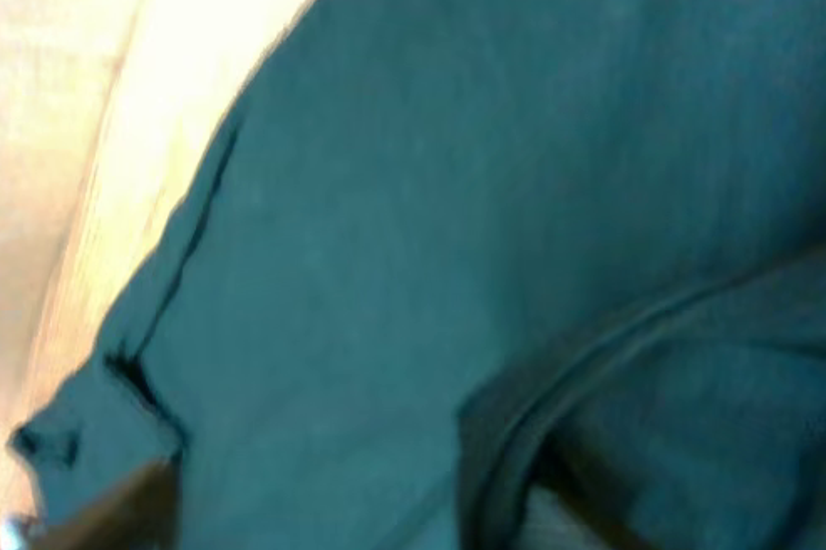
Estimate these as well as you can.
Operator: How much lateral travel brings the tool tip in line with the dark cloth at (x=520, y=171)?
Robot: 2.4 inches right
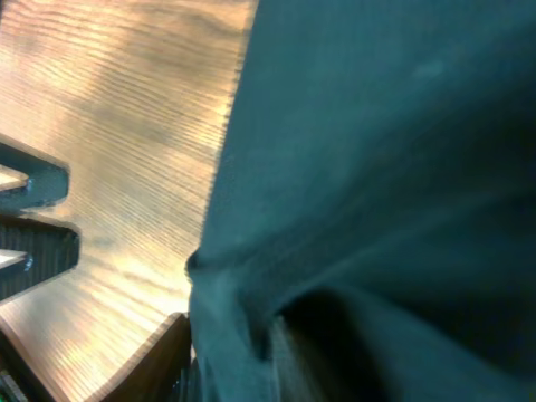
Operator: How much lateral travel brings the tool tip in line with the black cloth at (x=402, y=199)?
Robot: 2.6 inches right
